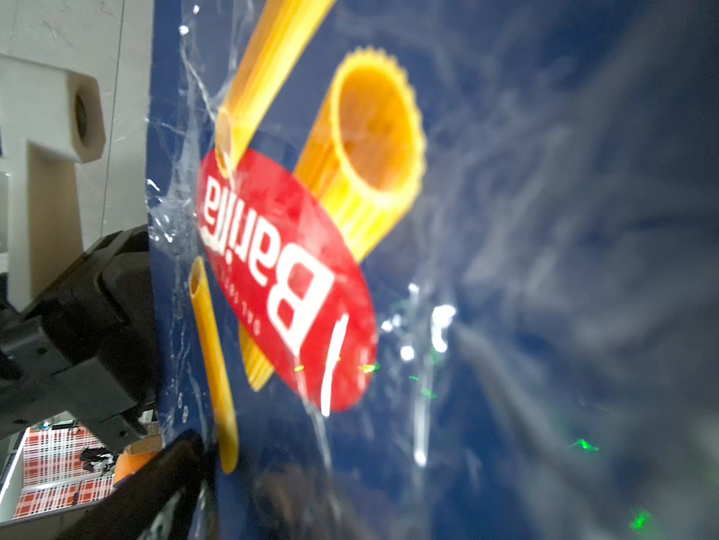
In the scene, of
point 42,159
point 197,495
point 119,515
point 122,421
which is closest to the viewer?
point 119,515

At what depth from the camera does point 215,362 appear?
8.6 centimetres

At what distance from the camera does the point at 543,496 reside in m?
0.038

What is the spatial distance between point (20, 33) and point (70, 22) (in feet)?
0.188

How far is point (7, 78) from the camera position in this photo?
98 mm

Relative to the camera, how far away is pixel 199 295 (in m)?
0.090

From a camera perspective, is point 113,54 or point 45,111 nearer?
point 45,111

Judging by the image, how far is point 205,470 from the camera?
0.091m

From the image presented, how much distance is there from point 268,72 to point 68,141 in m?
0.106

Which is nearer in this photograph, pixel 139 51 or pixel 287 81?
pixel 287 81

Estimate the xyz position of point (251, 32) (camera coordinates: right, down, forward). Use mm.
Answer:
(-23, -47, 63)

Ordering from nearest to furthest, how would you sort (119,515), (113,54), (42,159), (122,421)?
(119,515) < (42,159) < (122,421) < (113,54)

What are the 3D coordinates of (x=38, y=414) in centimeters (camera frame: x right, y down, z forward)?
(-14.6, 6.2, 13.4)

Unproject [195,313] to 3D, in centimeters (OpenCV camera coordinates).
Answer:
(-5.2, 1.3, 9.4)

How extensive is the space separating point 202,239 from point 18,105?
0.284ft

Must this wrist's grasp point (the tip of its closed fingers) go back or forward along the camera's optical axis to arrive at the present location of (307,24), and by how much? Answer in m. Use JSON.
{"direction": "back", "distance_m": 0.041}

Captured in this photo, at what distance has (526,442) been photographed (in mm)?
40

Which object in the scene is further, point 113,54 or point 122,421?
point 113,54

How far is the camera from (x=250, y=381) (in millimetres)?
76

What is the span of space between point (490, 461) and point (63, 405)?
177mm

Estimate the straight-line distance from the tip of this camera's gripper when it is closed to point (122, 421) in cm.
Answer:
11.4

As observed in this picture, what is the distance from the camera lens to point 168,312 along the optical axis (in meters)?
0.110

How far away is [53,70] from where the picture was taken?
0.344 ft

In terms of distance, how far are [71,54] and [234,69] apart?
549mm

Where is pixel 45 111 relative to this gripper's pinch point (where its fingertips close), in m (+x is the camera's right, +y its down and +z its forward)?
(-0.110, -0.104, 0.012)

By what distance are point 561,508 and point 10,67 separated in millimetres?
177

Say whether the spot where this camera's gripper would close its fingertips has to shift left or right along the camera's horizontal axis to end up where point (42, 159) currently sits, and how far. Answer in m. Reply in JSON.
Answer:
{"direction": "left", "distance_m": 0.121}
